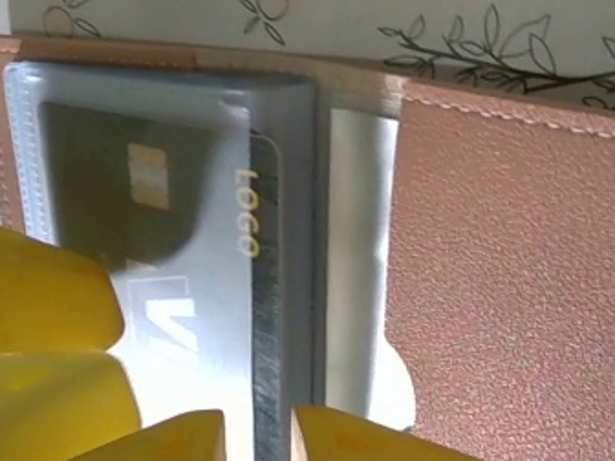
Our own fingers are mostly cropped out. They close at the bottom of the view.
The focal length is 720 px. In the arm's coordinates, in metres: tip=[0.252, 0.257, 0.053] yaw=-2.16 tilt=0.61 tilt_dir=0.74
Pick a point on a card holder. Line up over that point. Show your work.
Card holder: at (608, 280)
Where the gripper would land: (366, 335)
Gap right in the image ≈ 0.034 m
Gap up in the image ≈ 0.021 m
Image right, in the arm's axes = (cos(yaw), sin(yaw)) = (cos(-2.16), sin(-2.16)) = (-0.556, -0.831)
Image up, in the arm's axes = (-sin(yaw), cos(yaw)) = (0.831, -0.556)
Move = gap right * image right + gap up * image up = 0.034 * (-0.556, -0.831) + 0.021 * (0.831, -0.556) = (-0.001, -0.040) m
Target = tip + move = (0.252, 0.257) + (-0.001, -0.040) = (0.251, 0.217) m
Length of the move = sqrt((-0.001)^2 + (-0.040)^2) = 0.040 m
Already lined up (within 0.02 m)? 0.040 >= 0.02, so no
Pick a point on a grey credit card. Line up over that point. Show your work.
Grey credit card: at (178, 178)
Where the gripper would land: (366, 335)
Gap right in the image ≈ -0.030 m
Gap up in the image ≈ 0.025 m
Image right, in the arm's axes = (cos(yaw), sin(yaw)) = (cos(-2.16), sin(-2.16)) = (-0.556, -0.831)
Image up, in the arm's axes = (-sin(yaw), cos(yaw)) = (0.831, -0.556)
Move = gap right * image right + gap up * image up = -0.030 * (-0.556, -0.831) + 0.025 * (0.831, -0.556) = (0.037, 0.011) m
Target = tip + move = (0.252, 0.257) + (0.037, 0.011) = (0.289, 0.268) m
Length of the move = sqrt(0.037^2 + 0.011^2) = 0.039 m
Already lined up (within 0.02 m)? 0.039 >= 0.02, so no
